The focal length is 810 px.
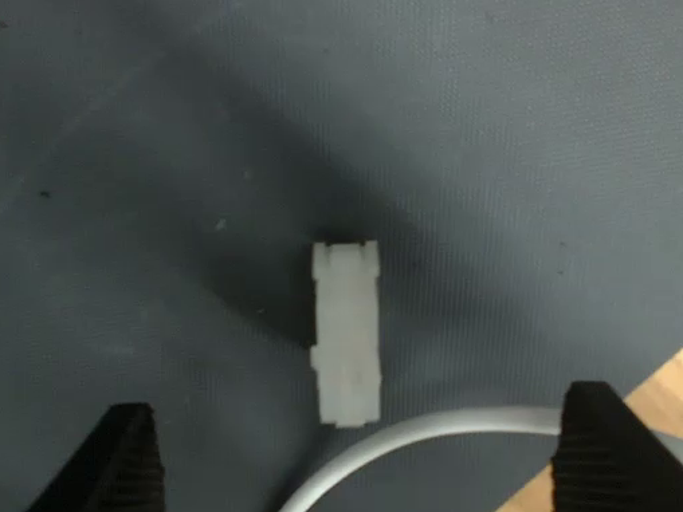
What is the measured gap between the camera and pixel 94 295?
0.16m

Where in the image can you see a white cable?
(413, 438)

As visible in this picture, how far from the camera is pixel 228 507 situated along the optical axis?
0.576 feet

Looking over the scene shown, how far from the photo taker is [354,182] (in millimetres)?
150

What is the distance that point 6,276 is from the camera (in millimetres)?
157

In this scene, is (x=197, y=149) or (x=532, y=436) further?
(x=532, y=436)

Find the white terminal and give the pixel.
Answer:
[348,334]

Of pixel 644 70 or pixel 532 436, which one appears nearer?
pixel 644 70

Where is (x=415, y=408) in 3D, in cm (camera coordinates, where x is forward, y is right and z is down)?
(16.6, 1.5, 3.1)

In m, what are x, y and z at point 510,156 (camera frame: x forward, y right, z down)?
(0.148, 0.031, -0.018)

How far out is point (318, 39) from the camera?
0.14m

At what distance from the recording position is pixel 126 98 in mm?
145

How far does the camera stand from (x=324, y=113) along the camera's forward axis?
14.5 centimetres

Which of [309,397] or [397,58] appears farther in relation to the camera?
[309,397]

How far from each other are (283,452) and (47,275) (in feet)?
0.20

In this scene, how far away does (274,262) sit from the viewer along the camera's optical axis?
156 millimetres

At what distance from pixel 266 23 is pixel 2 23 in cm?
4.6

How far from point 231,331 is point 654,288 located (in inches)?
3.21
